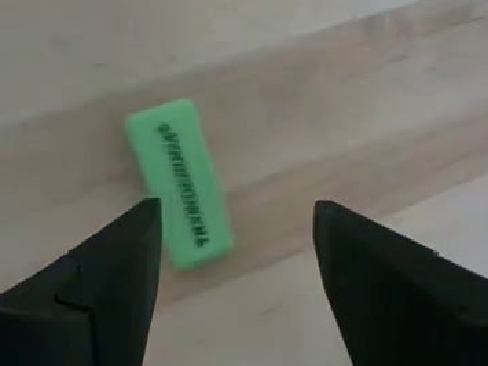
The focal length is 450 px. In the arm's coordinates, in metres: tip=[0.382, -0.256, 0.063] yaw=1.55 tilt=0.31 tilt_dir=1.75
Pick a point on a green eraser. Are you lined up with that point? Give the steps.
Green eraser: at (182, 182)
Where the gripper would land: (195, 167)
Gap right in the picture ~ -0.005 m
Gap up in the picture ~ -0.005 m
Picture right, in the arm's axes = (cos(yaw), sin(yaw)) = (cos(1.55), sin(1.55)) = (0.021, 1.000)
Picture up, in the arm's axes = (-sin(yaw), cos(yaw)) = (-1.000, 0.021)
Move = gap right * picture right + gap up * picture up = -0.005 * (0.021, 1.000) + (-0.005) * (-1.000, 0.021) = (0.005, -0.005) m
Goal = tip + move = (0.382, -0.256) + (0.005, -0.005) = (0.387, -0.261) m
Length of the move = sqrt(0.005**2 + (-0.005)**2) = 0.007 m
Lined up (within 0.02 m)? 0.007 < 0.02, so yes
